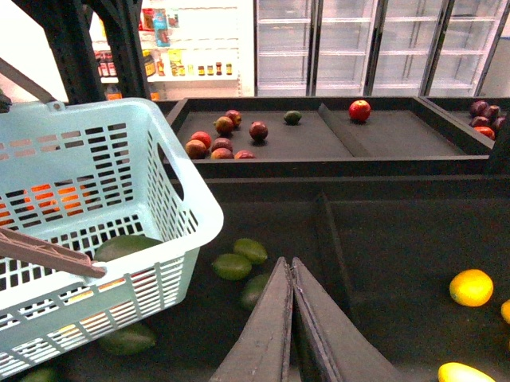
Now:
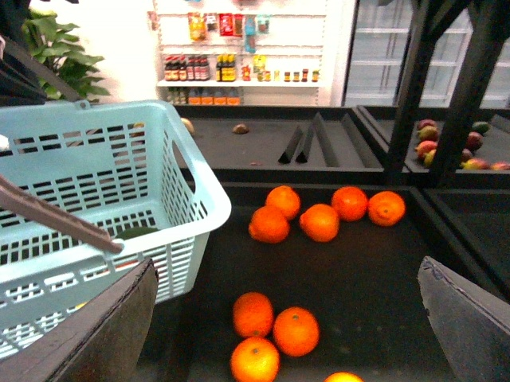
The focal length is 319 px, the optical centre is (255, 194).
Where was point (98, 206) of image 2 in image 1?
[80, 213]
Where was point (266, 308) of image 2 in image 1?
hidden
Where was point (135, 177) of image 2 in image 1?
[118, 181]
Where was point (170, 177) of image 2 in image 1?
[157, 181]
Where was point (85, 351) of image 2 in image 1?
on the gripper
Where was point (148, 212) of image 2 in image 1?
[134, 217]
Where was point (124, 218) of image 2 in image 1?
[109, 224]
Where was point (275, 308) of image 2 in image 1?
hidden
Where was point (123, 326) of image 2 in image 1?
on the gripper
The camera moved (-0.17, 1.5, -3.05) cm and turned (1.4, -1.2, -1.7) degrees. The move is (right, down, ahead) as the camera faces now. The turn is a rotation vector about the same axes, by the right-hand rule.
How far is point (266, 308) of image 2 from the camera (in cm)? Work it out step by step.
In image 1: hidden, so can't triangulate
Depth by eye ≈ 55.1 cm
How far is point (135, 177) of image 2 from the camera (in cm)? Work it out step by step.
In image 1: (118, 181)
Lens distortion: small
Without the rotation = (118, 181) rotated by (-1.4, 1.2, 1.7) degrees = (126, 185)
Shift in x = 126 - 135 = -9 px, too small to triangulate
Depth by eye ≈ 55.7 cm
